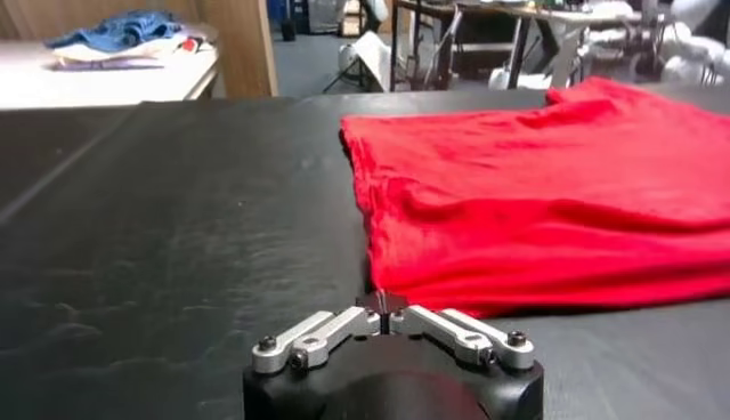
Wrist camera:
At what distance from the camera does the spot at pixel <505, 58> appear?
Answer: 3.654 m.
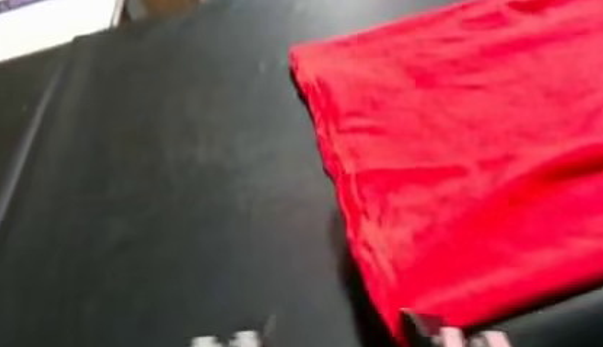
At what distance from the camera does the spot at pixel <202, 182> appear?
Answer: 0.368 m.
